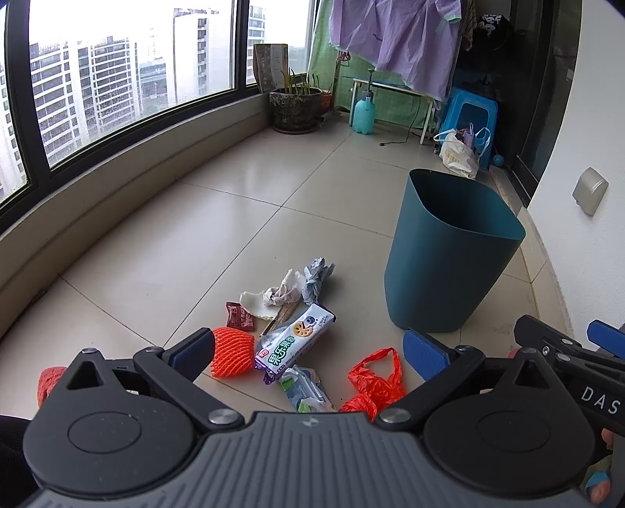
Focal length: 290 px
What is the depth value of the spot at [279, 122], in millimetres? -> 1494mm
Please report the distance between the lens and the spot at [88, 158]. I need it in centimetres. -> 65.5cm
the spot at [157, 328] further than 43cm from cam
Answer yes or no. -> Yes
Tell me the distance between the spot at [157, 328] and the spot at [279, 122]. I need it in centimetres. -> 132.3cm
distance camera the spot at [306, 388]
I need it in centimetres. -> 45.5cm
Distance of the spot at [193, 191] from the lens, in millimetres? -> 975mm
